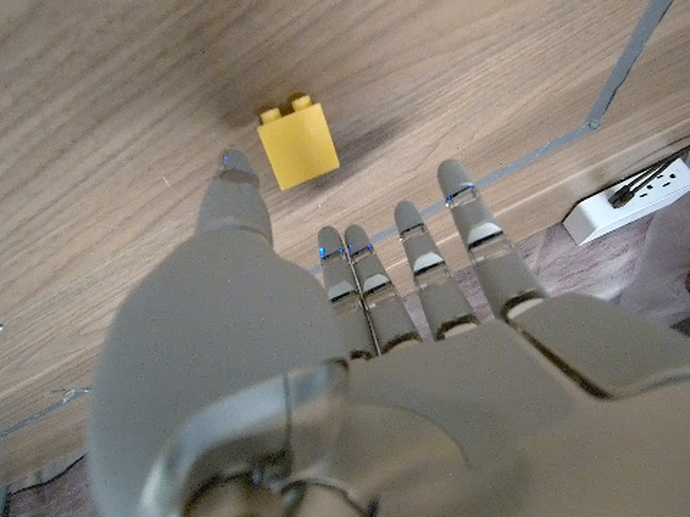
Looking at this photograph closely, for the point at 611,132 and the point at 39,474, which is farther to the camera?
the point at 39,474

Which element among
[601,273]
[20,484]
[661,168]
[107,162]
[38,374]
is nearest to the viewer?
[107,162]

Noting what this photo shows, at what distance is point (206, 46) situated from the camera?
127 millimetres

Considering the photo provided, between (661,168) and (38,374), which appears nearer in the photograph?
(38,374)

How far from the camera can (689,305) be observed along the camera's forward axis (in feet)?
1.423

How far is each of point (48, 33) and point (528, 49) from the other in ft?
0.732

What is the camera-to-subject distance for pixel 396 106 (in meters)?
0.187

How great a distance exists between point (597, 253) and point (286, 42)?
1.821ft

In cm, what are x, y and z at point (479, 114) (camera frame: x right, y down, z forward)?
(9.2, -9.0, 21.9)

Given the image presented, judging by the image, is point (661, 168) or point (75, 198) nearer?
point (75, 198)

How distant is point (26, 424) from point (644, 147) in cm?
84.1

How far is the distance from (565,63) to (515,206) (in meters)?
0.200

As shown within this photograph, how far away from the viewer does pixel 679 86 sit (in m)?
0.287

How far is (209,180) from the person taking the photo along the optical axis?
7.24 inches

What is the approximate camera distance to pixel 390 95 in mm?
179

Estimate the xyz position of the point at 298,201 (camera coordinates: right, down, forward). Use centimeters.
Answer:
(-3.3, -3.7, 22.9)

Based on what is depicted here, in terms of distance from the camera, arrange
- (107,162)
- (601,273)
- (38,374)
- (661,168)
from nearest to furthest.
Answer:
1. (107,162)
2. (38,374)
3. (661,168)
4. (601,273)

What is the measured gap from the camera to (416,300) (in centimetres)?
55.6

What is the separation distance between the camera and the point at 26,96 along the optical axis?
0.121m

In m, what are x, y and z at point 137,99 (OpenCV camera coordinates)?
(-0.086, -0.060, 0.135)

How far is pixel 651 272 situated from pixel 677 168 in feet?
0.441

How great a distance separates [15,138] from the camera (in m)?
0.131

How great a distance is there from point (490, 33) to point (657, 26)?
0.453ft
